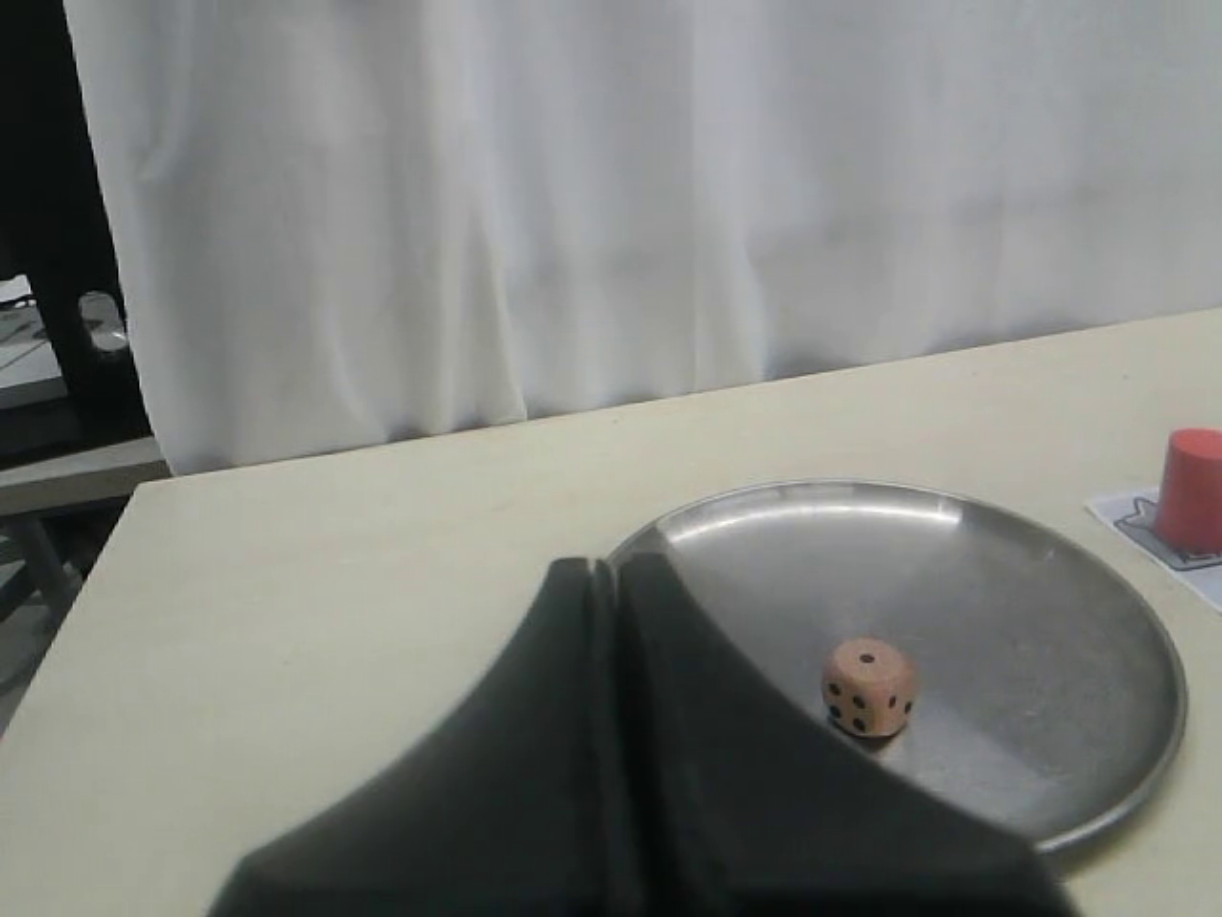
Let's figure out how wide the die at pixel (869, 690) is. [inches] about 1.3 in
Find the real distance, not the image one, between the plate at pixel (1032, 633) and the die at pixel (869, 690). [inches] about 4.2 in
